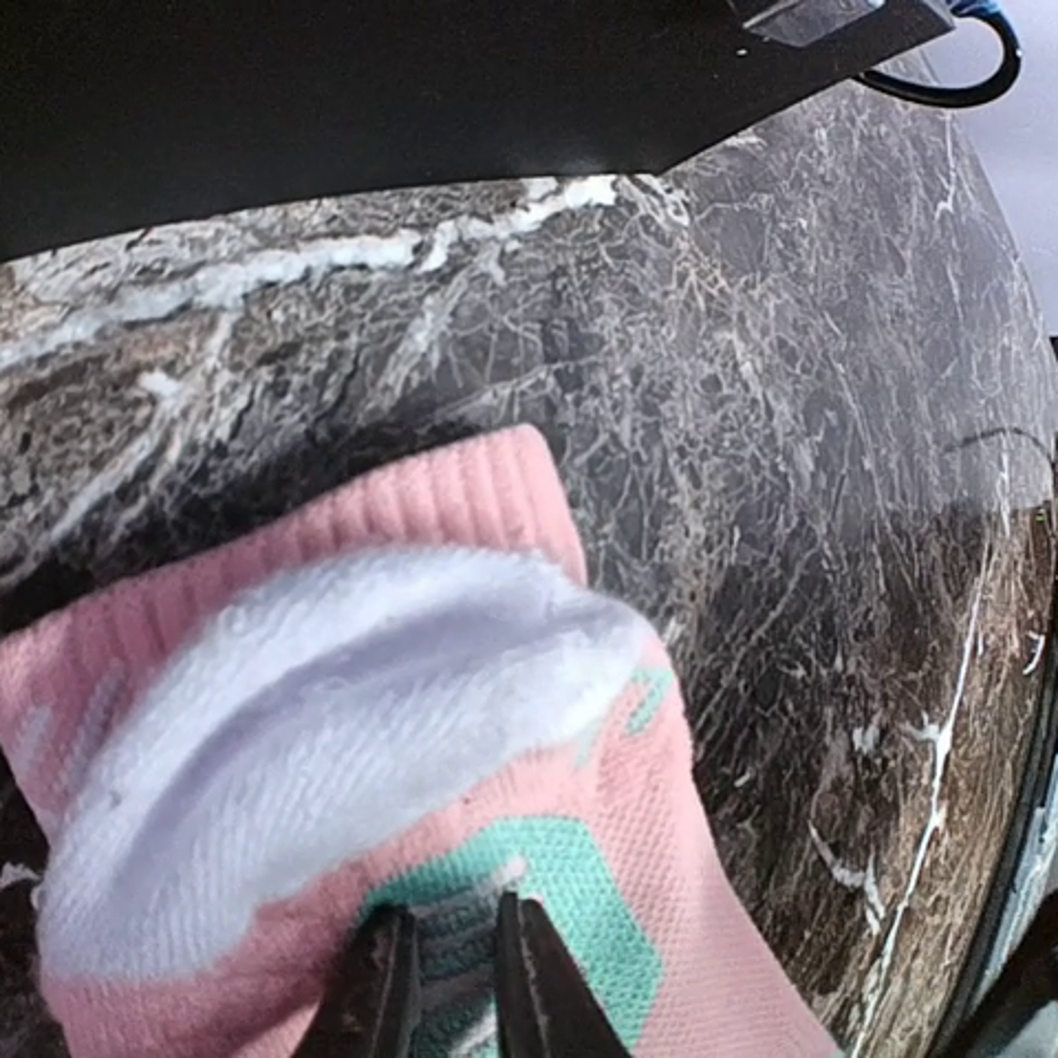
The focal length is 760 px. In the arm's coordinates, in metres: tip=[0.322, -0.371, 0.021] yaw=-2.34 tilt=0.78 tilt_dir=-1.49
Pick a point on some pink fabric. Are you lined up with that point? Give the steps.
Pink fabric: pixel (488, 490)
Going straight down, the gripper lands at: (454, 926)
Error right in the image ≈ 0.011 m
Error up in the image ≈ 0.059 m
Image right, in the arm's axes = (cos(yaw), sin(yaw)) = (cos(-2.34), sin(-2.34)) = (-0.696, -0.718)
Image up, in the arm's axes = (-sin(yaw), cos(yaw)) = (0.718, -0.696)
Move = error right × image right + error up × image up = 0.011 × (-0.696, -0.718) + 0.059 × (0.718, -0.696) = (0.035, -0.049) m
Goal = tip + move = (0.322, -0.371) + (0.035, -0.049) = (0.357, -0.420) m
Distance to move = √(0.035² + (-0.049)²) = 0.060 m
Lined up (within 0.02 m)? 0.060 ≥ 0.02, so no
